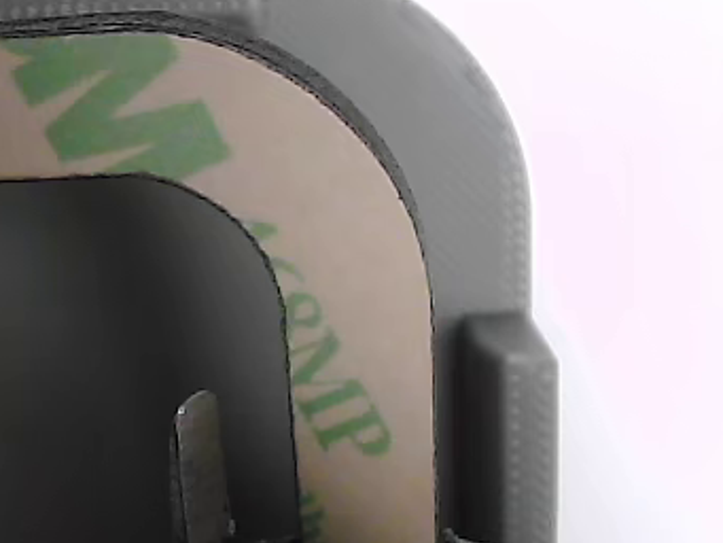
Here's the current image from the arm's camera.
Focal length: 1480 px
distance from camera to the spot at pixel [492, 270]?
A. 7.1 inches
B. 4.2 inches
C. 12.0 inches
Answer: A.
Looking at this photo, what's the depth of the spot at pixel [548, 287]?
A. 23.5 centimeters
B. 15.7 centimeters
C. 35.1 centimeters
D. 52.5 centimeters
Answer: A.
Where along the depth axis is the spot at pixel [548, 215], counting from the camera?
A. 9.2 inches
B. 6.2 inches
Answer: A.
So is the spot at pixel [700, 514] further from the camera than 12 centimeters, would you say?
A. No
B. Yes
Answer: B.
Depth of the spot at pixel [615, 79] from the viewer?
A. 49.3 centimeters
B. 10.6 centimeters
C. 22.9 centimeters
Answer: C.
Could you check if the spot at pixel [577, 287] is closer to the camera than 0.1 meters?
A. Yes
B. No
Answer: B.
